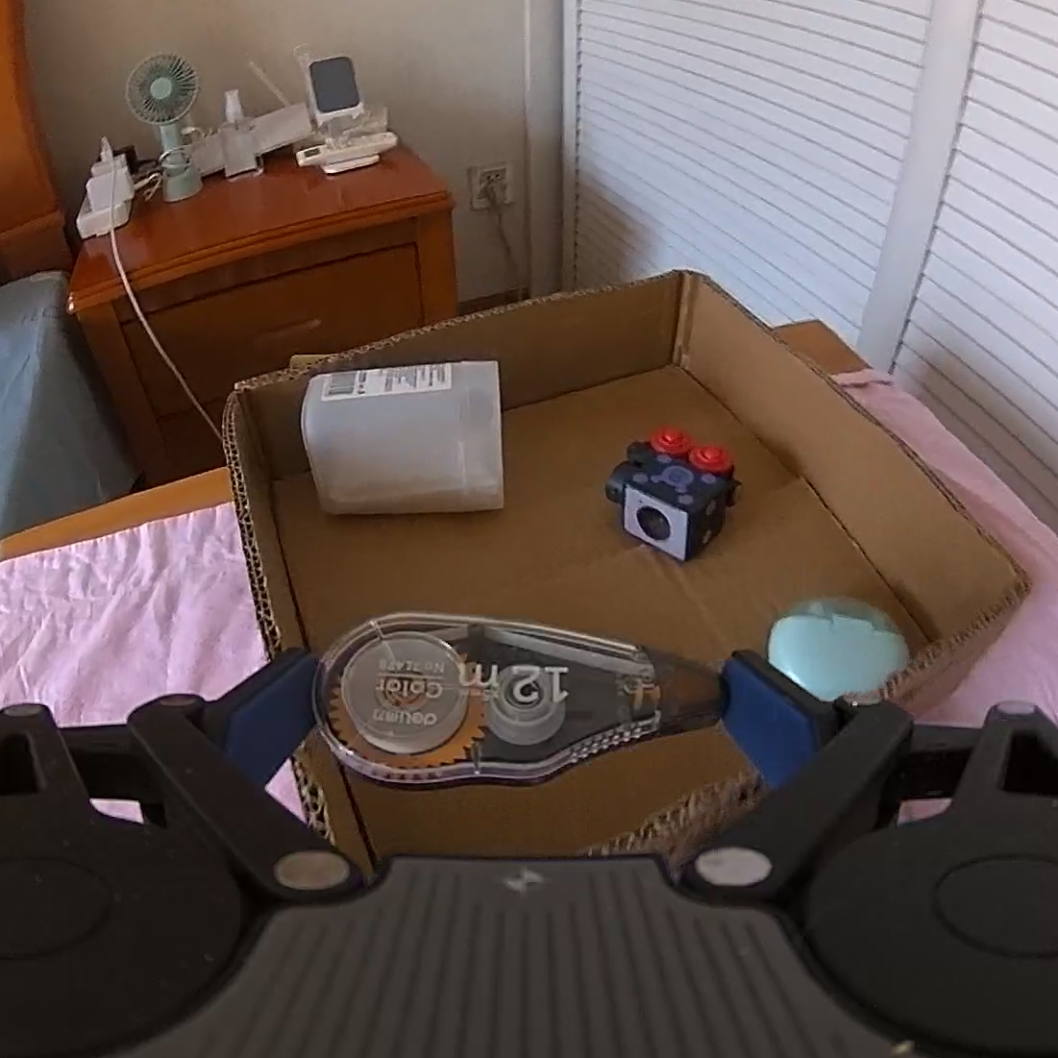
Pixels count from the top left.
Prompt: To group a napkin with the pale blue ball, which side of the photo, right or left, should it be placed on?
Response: right

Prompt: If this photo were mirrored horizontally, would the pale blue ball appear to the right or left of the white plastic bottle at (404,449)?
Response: left

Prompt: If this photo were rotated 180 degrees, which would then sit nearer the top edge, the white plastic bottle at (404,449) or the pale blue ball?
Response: the pale blue ball

